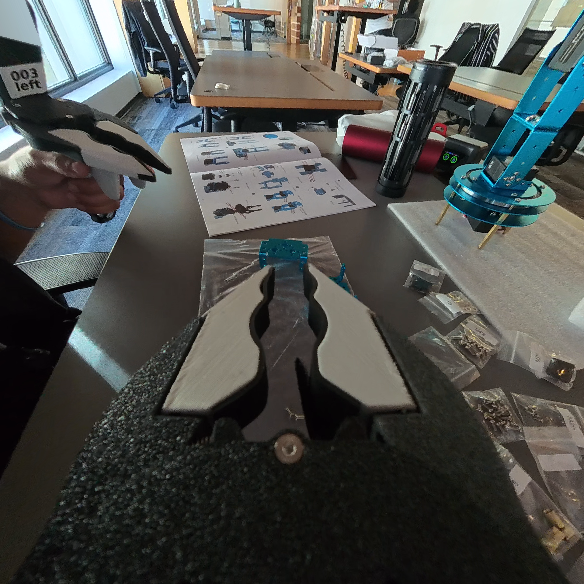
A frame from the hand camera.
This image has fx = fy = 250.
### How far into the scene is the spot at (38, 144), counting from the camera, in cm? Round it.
~23 centimeters.

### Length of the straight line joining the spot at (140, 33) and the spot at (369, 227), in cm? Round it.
~448 centimeters.

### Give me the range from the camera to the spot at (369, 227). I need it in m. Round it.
~0.38 meters.

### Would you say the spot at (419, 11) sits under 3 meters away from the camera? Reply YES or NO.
NO.

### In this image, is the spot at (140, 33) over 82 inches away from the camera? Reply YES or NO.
YES.

